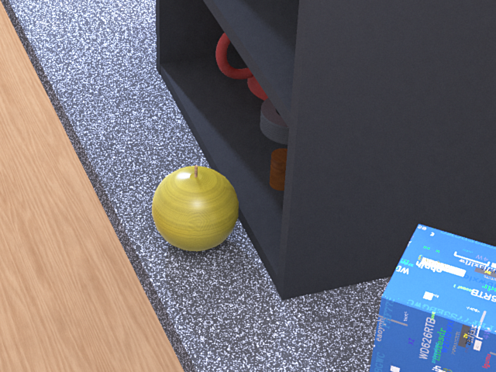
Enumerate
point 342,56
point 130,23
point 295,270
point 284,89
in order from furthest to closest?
point 130,23, point 295,270, point 284,89, point 342,56

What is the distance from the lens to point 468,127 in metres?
0.781

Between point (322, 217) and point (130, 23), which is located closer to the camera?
point (322, 217)

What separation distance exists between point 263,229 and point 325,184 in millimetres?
119

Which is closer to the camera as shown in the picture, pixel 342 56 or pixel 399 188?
pixel 342 56

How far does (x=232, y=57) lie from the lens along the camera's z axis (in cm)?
108.5

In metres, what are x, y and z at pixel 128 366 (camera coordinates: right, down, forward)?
(-0.215, 0.325, 1.923)

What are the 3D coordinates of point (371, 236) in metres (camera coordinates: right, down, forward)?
(0.094, 0.039, 0.815)

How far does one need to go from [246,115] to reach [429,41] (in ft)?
1.012

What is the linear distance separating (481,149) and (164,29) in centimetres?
37.8

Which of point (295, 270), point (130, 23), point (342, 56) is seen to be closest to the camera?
point (342, 56)

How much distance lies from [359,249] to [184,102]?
276mm

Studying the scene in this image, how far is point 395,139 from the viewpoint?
2.505ft

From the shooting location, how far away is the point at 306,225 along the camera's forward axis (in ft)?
2.571

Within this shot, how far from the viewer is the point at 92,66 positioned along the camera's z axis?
108.5 cm

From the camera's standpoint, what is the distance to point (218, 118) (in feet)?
3.266

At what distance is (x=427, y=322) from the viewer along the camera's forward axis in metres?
0.549

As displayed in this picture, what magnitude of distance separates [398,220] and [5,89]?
6.472ft

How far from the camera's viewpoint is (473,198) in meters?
0.829

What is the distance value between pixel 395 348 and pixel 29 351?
4.821 ft

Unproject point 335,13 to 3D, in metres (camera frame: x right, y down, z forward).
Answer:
(0.055, -0.110, 0.681)

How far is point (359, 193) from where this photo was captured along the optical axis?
78.3cm
